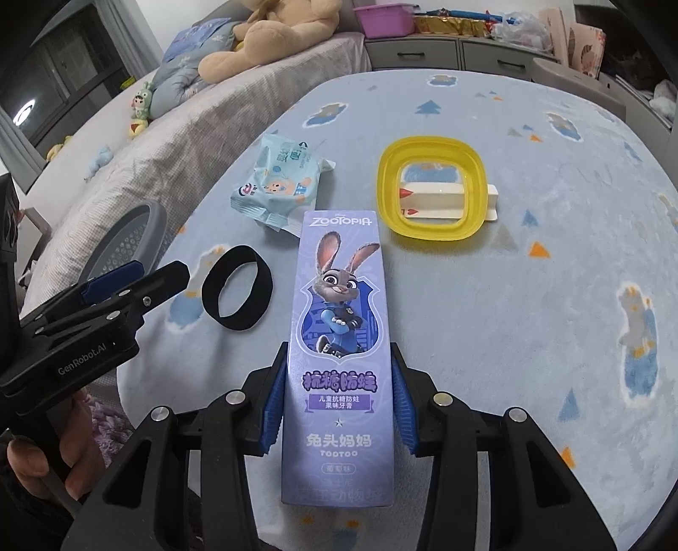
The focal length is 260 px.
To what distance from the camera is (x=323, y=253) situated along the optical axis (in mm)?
130

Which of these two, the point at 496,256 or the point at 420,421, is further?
the point at 496,256

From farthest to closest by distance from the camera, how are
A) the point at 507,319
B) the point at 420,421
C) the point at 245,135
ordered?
1. the point at 245,135
2. the point at 507,319
3. the point at 420,421

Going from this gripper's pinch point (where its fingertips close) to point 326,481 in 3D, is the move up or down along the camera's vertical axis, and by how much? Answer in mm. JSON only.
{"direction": "down", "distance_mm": 34}

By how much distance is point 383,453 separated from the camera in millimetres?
80

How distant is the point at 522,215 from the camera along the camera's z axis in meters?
0.152

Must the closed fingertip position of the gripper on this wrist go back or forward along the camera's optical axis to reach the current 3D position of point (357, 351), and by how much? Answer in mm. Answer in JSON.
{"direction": "back", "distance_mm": 26}

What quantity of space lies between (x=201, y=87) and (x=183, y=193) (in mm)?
1107

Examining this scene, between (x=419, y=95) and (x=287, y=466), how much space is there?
1.429 feet

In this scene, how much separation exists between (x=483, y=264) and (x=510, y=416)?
0.341 feet

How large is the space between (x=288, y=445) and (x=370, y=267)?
0.284ft

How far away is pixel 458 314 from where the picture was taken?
13.3 cm

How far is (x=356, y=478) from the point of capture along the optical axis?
7.5cm

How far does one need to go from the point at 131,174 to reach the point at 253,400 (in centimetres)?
59.3

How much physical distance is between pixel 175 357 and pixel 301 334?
13.3 cm

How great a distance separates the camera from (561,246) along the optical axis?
0.431ft

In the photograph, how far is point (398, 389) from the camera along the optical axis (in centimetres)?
9.2

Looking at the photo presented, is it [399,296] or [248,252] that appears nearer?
[399,296]

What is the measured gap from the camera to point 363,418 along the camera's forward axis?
0.088 m

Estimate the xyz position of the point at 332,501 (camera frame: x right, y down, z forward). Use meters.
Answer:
(-0.002, 0.077, 0.069)

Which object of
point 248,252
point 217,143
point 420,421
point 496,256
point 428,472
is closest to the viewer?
point 420,421

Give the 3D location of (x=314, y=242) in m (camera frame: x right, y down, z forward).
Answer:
(-0.013, -0.022, 0.134)

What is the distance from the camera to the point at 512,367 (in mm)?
109

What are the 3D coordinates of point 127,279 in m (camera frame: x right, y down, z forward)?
(-0.169, -0.004, 0.158)

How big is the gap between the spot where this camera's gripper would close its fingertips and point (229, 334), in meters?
0.086

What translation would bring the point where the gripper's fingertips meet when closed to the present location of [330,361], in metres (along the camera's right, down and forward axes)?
(-0.005, -0.005, -0.028)

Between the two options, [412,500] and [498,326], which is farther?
[498,326]
